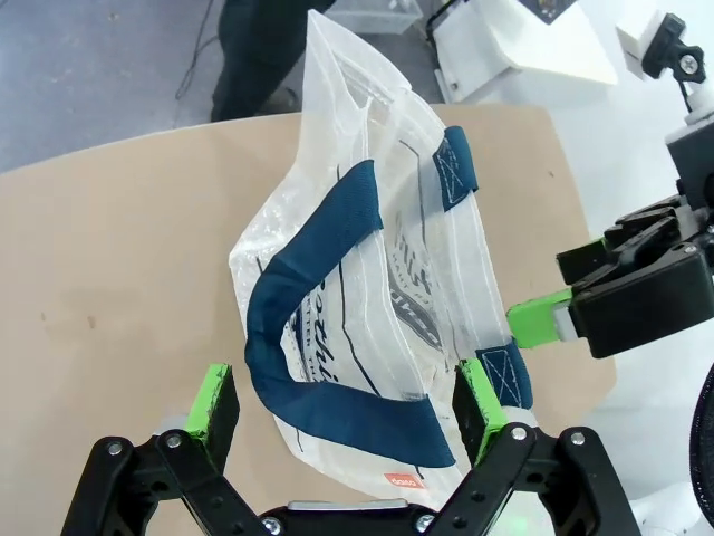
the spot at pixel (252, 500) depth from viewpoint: 40 centimeters
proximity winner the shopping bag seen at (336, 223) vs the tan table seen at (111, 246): the shopping bag
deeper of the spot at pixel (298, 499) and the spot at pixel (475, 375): the spot at pixel (298, 499)
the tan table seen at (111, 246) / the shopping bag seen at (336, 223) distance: 30 centimeters
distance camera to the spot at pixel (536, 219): 64 centimeters
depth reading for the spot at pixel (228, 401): 13 centimeters
